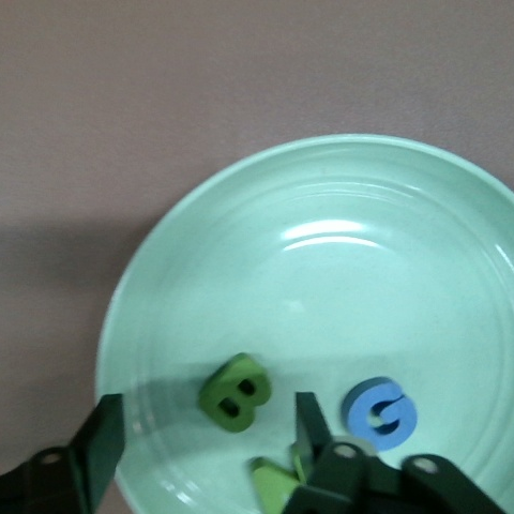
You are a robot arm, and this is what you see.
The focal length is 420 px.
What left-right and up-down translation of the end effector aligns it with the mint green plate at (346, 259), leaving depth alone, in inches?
Move 2.4 inches to the right and 2.2 inches up to align with the mint green plate.
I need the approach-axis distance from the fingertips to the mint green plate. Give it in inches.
Around 1.0 inches forward.
